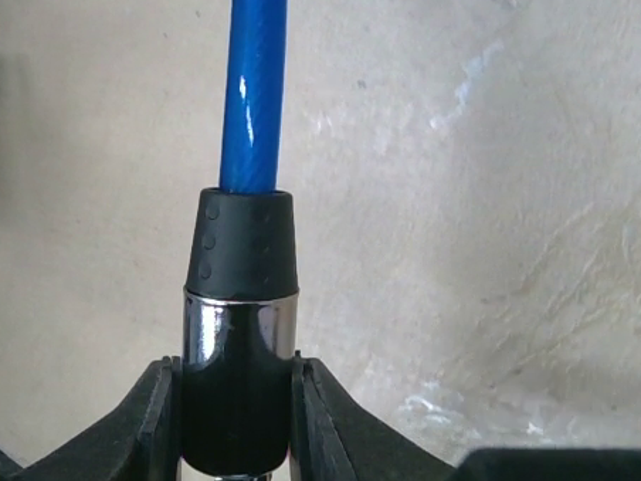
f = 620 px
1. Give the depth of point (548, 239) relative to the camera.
It's roughly 18.3 centimetres from the lens.
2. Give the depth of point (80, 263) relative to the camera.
It's roughly 27.8 centimetres from the lens.
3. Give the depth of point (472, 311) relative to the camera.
It's roughly 19.5 centimetres from the lens.
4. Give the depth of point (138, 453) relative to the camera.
It's roughly 8.2 centimetres from the lens.
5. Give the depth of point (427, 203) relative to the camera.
It's roughly 19.9 centimetres from the lens.
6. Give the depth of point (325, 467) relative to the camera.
It's roughly 8.6 centimetres from the lens.
